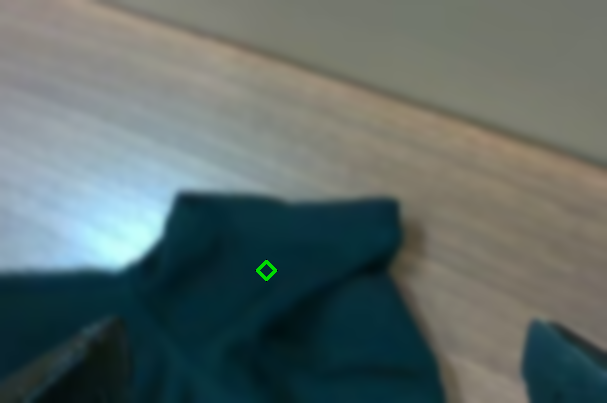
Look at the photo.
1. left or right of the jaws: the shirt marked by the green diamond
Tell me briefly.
Left, judging by the image.
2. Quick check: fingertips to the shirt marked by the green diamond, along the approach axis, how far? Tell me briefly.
0.165 m ahead.
